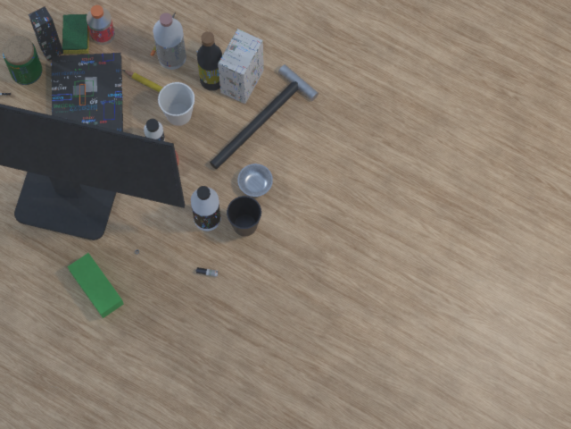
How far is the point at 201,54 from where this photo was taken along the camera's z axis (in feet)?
11.305

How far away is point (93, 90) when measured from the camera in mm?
3573

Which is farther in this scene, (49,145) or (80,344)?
(80,344)

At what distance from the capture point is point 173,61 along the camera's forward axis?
356.8cm

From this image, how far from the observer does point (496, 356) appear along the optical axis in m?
3.373

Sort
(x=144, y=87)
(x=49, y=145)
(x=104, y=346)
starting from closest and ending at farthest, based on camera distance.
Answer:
1. (x=49, y=145)
2. (x=104, y=346)
3. (x=144, y=87)

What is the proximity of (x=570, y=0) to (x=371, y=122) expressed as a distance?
60.2 cm

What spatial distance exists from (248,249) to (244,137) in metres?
0.276

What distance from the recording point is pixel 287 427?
130.60 inches

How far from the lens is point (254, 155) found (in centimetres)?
353.6

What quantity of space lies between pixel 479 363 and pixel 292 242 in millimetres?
517

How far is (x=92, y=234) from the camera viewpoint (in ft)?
11.347

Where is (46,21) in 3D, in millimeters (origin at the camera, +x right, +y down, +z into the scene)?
(-559, -453, 3453)

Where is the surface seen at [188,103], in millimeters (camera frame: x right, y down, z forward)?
(-233, -268, 3553)

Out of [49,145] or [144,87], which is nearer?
[49,145]

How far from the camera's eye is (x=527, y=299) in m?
3.417

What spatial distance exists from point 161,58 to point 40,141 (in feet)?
1.716
